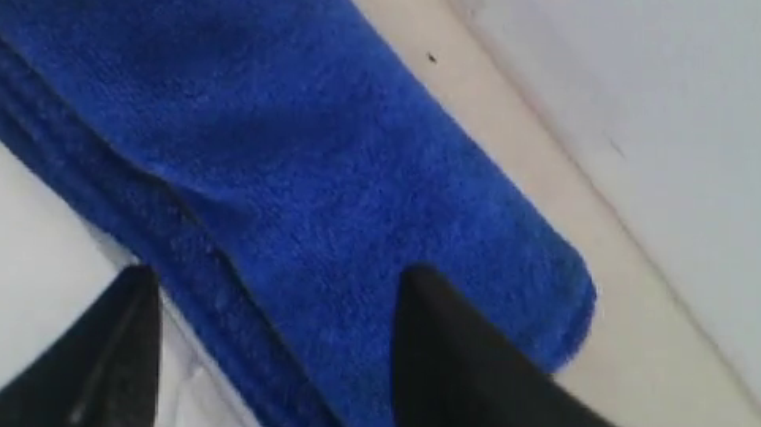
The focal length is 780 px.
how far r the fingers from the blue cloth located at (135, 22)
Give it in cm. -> 6.8
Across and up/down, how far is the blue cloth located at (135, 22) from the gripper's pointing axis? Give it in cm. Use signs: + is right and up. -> -2.9, 3.4
